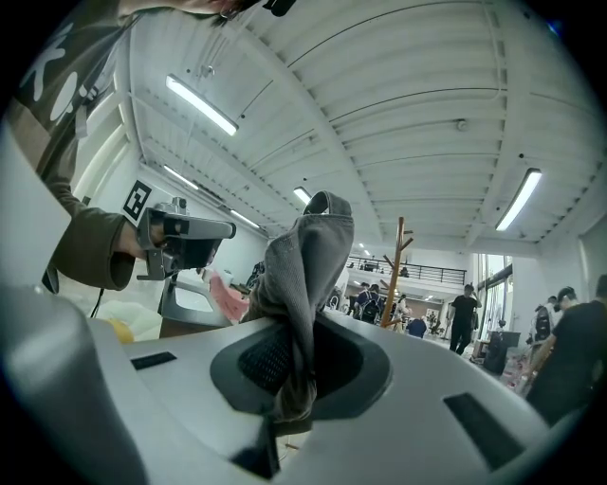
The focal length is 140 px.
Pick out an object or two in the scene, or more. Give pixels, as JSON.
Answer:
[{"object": "white ribbed ceiling", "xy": [428, 85]}]

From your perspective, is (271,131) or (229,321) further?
(271,131)

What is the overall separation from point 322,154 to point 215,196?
13.211ft

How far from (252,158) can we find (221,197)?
8.077 ft

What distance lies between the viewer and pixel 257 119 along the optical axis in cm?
152.1

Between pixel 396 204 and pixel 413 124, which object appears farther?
pixel 396 204

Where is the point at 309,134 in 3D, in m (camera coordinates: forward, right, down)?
(1.561, 0.064, -1.359)

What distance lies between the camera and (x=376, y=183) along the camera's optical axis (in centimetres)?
195.4

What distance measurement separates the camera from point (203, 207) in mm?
4316

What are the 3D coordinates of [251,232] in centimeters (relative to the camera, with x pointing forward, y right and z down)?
(552.3, -210.3, -36.1)

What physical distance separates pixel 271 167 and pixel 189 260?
261.3 cm

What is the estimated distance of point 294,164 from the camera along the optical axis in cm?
216.9

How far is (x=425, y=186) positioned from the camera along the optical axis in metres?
1.58

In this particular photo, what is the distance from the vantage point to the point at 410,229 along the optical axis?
8.721 feet

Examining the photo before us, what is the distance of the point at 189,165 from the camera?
9.863ft

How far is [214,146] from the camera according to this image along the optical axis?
6.911ft

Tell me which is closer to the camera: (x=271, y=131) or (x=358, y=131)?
(x=358, y=131)

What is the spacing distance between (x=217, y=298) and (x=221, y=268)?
141.42 inches
